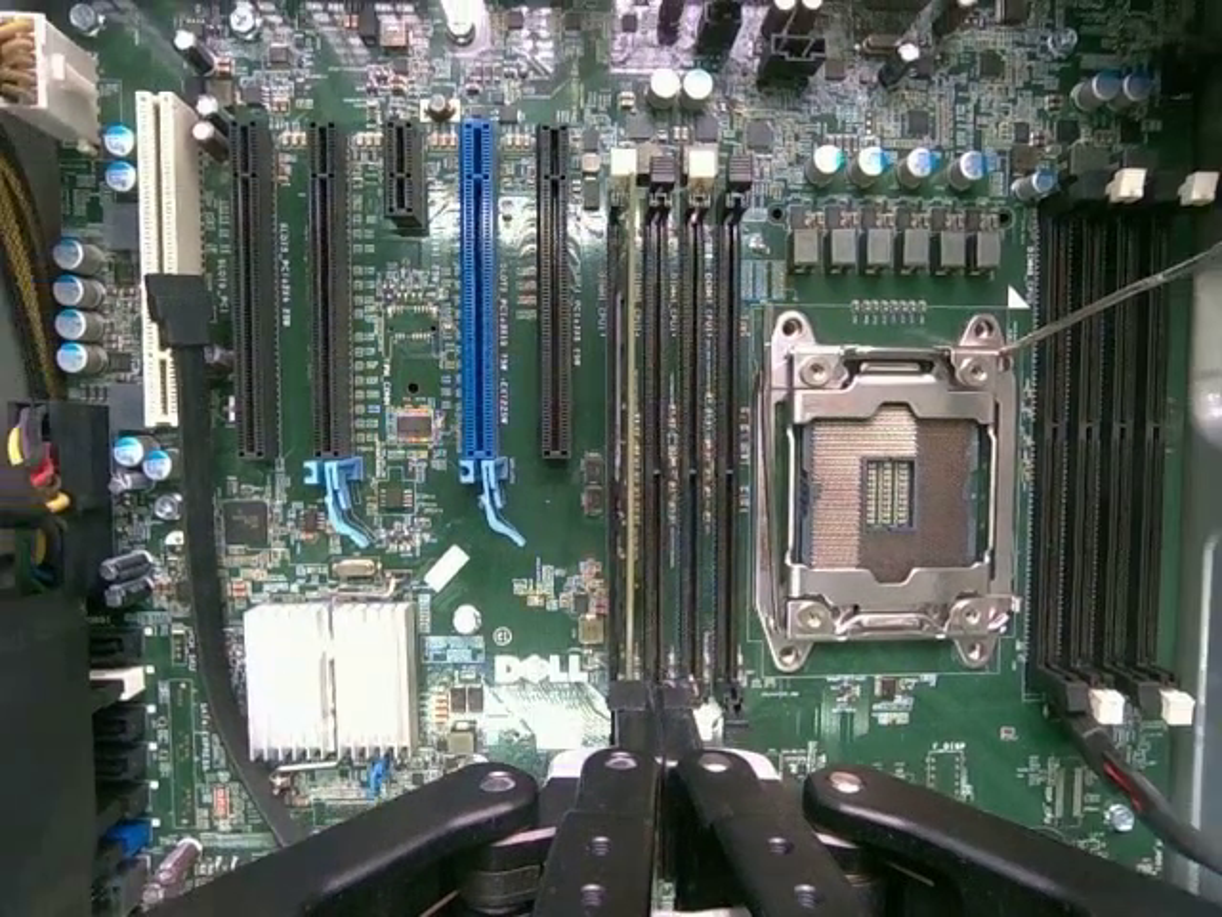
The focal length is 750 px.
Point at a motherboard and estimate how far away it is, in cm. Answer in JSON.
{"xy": [621, 306], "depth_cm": 20.9}
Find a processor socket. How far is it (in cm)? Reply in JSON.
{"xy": [884, 444], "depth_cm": 21.3}
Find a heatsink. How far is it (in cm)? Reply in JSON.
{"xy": [329, 663], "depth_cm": 20.2}
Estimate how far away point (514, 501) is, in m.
0.212
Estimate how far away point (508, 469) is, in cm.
21.0
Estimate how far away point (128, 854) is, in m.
0.207
